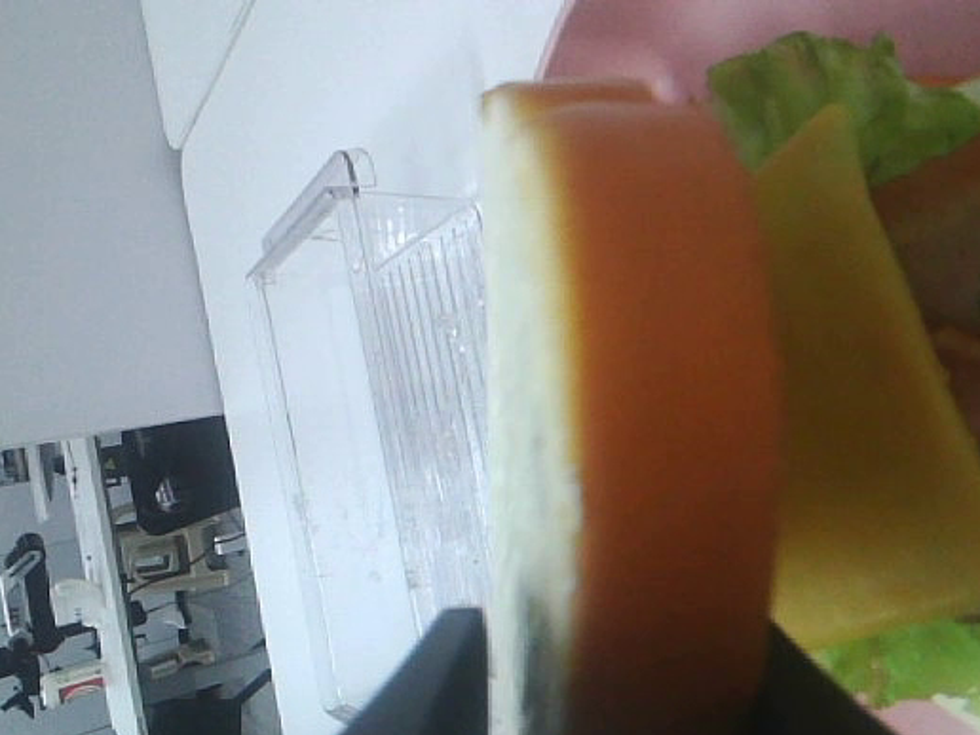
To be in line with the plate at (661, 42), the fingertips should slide 2 centimetres right.
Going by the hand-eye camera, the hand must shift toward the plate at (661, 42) up.
